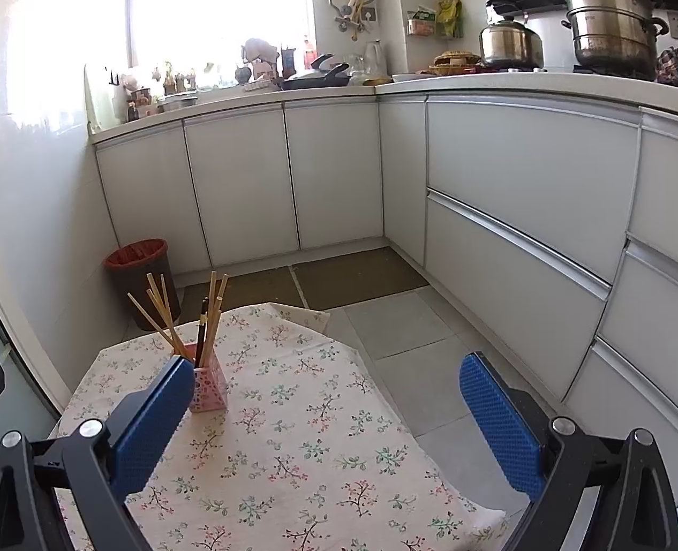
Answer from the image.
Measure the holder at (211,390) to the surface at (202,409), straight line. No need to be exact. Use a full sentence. The segment joining the holder at (211,390) and the surface at (202,409) has a length of 5cm.
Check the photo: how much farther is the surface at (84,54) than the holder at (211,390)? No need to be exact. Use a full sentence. The distance from the camera to the surface at (84,54) exceeds that to the holder at (211,390) by 31cm.
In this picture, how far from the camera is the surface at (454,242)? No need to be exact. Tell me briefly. The surface at (454,242) lies at roughly 99cm from the camera.
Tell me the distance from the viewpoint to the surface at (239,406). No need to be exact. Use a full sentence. Along the camera's viewing axis, the surface at (239,406) is 51cm out.
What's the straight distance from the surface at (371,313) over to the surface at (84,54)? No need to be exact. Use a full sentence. The Euclidean distance from the surface at (371,313) to the surface at (84,54) measures 157cm.
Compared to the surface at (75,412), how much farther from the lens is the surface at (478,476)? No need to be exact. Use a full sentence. Relative to the camera, the surface at (478,476) is deeper than the surface at (75,412) by 12cm.
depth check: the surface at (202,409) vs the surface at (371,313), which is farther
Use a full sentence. Of the pair the surface at (202,409) and the surface at (371,313), the one farther out is the surface at (371,313).
